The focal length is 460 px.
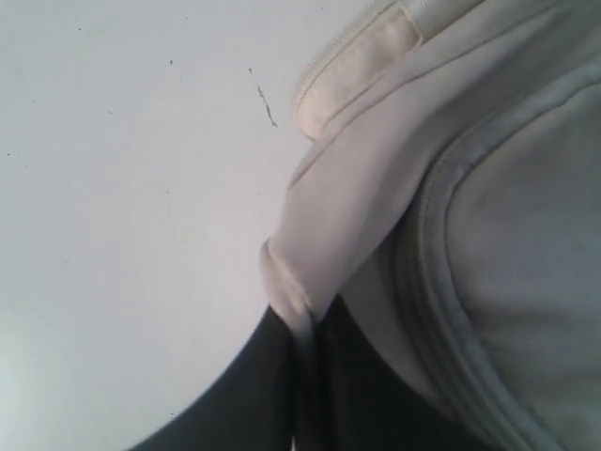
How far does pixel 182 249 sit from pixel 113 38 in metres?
0.16

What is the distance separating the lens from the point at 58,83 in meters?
0.35

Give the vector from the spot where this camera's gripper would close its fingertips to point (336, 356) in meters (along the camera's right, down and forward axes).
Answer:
(0.005, -0.004, -0.034)

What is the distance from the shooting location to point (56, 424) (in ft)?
1.08

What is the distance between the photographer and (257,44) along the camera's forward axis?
1.026 ft

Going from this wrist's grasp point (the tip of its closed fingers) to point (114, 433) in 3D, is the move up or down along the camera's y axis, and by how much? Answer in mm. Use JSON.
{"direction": "down", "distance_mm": 125}

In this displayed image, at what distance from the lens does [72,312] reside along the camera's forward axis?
333mm

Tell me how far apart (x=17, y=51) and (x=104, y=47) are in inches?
3.03

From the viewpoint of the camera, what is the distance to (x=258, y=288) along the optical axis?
301mm

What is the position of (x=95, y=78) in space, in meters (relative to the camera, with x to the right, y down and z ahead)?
(-0.149, -0.092, 0.341)

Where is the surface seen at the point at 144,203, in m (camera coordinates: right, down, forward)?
(-0.109, -0.001, 0.325)

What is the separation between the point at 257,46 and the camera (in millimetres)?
313

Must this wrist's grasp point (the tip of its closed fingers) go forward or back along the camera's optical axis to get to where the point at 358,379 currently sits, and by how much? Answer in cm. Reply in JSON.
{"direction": "back", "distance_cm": 4.1}

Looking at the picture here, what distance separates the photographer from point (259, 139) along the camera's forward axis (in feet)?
1.01

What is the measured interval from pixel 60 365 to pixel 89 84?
0.669ft

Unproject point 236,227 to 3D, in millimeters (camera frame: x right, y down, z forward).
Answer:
(-42, 16, 308)

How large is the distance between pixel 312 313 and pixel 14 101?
13.84 inches

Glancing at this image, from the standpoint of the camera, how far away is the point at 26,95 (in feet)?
1.16

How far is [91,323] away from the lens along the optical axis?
32.9cm

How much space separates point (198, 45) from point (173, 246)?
0.460 feet

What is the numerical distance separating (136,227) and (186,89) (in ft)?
0.34

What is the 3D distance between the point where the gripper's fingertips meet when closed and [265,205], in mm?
189
